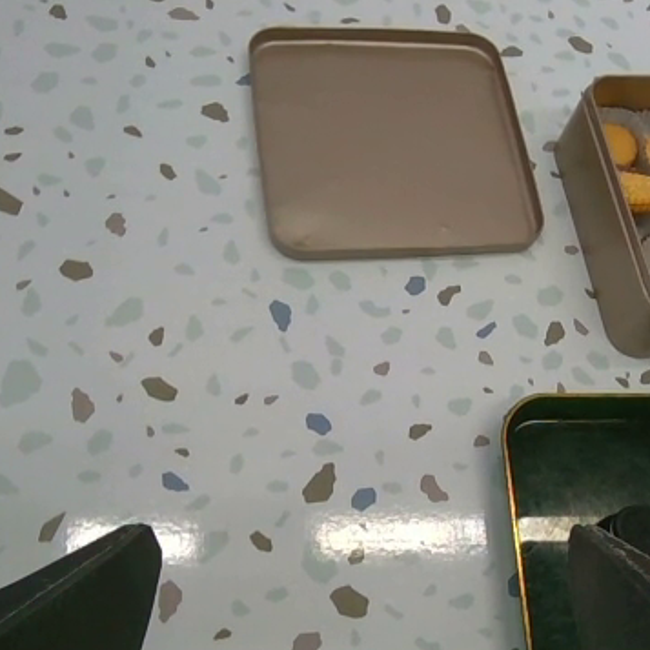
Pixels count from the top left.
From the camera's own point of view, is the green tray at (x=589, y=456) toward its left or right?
right
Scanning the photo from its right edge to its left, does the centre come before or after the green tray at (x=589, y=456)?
after
